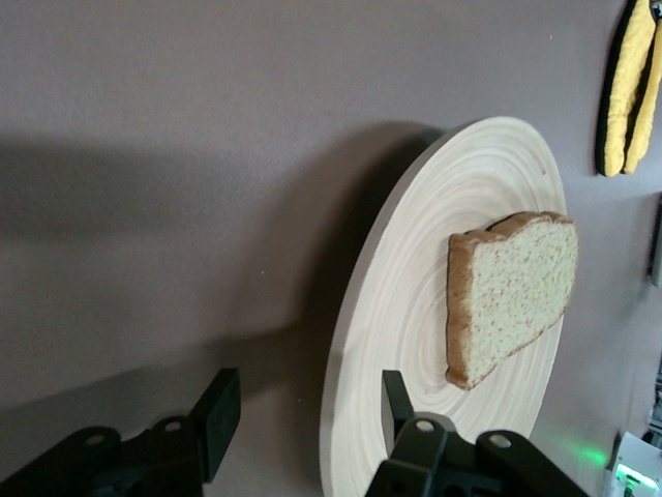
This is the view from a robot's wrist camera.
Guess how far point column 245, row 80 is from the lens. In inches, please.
6.7
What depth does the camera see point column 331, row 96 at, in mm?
203
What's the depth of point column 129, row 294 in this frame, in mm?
149
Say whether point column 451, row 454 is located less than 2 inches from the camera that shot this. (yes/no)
No
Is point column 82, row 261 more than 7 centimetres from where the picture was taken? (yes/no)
Yes
